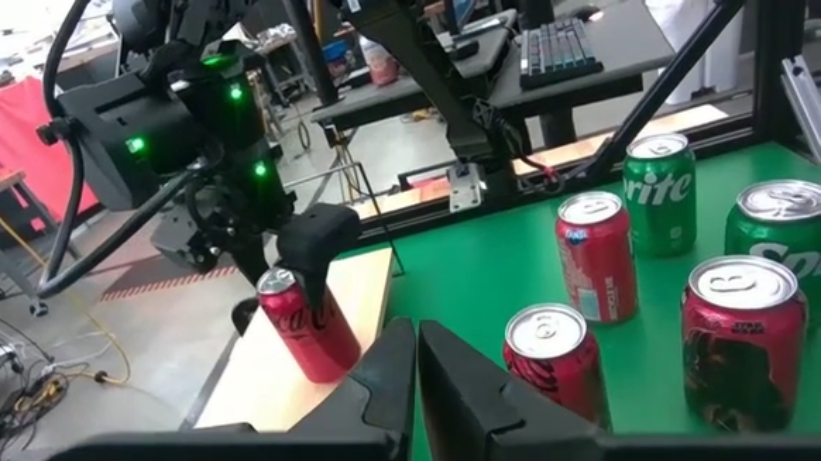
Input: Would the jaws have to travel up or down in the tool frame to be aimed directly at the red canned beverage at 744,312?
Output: You'd move down.
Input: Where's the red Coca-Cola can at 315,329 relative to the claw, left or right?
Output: Hmm, left.
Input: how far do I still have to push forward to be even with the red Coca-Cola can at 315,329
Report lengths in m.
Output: Around 0.286 m to go.
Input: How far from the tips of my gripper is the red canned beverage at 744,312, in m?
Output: Close to 0.272 m.
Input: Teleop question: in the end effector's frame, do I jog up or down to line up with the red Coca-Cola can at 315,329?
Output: Go down.
